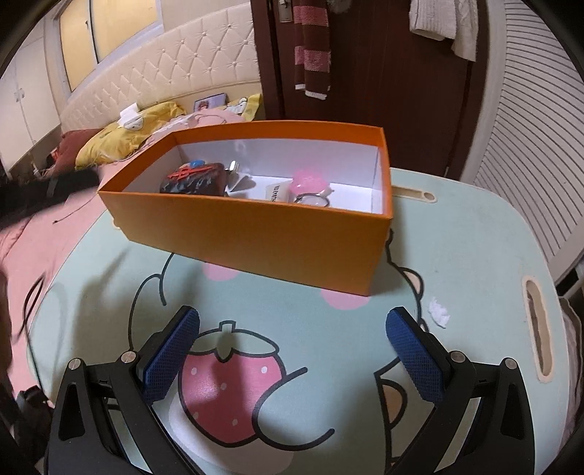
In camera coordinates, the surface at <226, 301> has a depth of 15 cm.
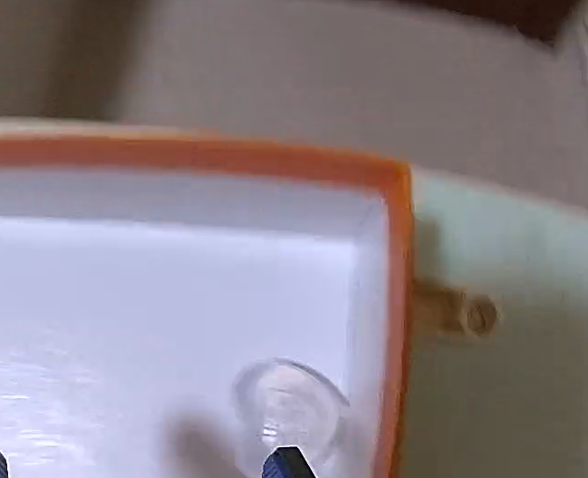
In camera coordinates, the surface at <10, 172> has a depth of 15 cm.
